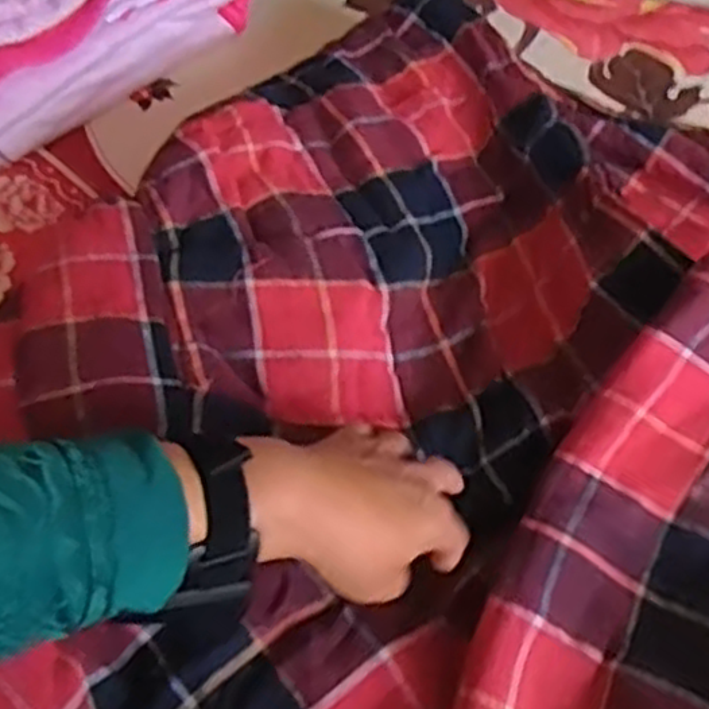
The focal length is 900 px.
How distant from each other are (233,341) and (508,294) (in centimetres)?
21.0

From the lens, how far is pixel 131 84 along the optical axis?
2.693 feet

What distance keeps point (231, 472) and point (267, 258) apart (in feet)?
0.81

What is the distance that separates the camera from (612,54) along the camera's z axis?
940mm

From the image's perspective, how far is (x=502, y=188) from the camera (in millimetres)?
724

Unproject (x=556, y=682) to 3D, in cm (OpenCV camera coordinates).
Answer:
(10.4, 17.2, 51.8)

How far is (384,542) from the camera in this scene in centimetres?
46.3

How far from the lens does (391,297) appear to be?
2.094 feet

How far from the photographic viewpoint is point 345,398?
1.991 feet

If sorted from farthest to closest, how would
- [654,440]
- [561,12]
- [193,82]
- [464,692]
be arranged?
[561,12] > [193,82] > [654,440] > [464,692]

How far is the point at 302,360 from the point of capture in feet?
1.96

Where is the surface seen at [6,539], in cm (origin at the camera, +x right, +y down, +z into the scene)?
(-13.3, 7.0, 34.1)

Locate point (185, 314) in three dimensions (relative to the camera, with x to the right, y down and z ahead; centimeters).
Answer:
(-11.5, -2.8, 60.0)

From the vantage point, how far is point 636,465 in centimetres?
56.5

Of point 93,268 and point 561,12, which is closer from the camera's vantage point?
point 93,268

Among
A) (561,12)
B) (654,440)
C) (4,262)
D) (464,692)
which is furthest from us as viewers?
(561,12)

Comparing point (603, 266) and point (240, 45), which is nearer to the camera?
point (603, 266)

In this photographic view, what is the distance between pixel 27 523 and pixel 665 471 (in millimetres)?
380

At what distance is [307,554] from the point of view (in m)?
0.44

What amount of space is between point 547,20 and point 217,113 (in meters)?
0.45

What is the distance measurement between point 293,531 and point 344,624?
140 mm

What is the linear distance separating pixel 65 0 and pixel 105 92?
106 mm

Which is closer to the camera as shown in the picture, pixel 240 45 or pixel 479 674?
pixel 479 674
